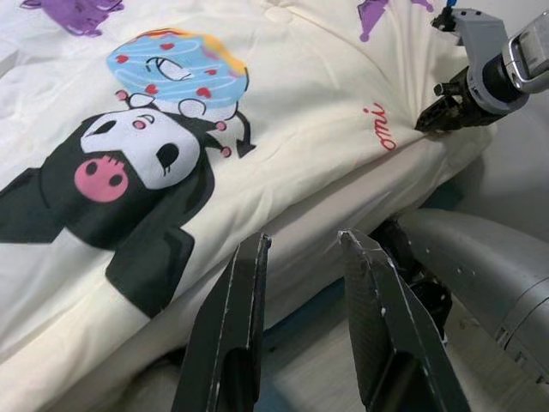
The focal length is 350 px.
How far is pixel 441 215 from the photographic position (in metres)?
0.424

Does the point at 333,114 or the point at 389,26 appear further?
the point at 389,26

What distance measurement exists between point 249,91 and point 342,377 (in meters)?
0.569

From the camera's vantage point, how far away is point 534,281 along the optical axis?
301 mm

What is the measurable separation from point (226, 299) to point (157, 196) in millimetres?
236

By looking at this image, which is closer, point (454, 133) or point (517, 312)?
point (517, 312)

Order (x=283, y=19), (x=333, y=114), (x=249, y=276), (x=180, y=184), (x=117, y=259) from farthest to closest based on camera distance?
(x=283, y=19), (x=333, y=114), (x=180, y=184), (x=117, y=259), (x=249, y=276)

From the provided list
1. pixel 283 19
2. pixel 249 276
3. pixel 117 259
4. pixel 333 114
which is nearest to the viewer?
pixel 249 276

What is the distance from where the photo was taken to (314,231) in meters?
0.352

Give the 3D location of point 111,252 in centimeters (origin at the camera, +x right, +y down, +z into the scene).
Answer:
(-12.7, 3.7, 26.6)

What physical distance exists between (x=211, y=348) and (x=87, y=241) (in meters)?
0.232

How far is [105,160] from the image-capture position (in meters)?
0.283

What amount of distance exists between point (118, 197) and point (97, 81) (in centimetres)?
13.1

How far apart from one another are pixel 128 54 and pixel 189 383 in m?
0.366

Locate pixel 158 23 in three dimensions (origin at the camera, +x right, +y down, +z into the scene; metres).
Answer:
(-0.135, -0.204, 0.394)

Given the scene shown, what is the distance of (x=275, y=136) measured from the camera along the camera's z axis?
0.347 m

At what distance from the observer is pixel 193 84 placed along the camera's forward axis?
13.79 inches

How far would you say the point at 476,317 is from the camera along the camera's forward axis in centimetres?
35.3

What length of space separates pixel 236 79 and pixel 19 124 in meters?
0.203

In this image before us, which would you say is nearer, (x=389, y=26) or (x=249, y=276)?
(x=249, y=276)

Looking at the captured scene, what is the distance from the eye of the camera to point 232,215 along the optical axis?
0.989 feet

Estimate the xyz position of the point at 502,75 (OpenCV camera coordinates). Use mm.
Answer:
(211, -121, 330)

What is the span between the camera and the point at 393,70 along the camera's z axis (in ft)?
1.359
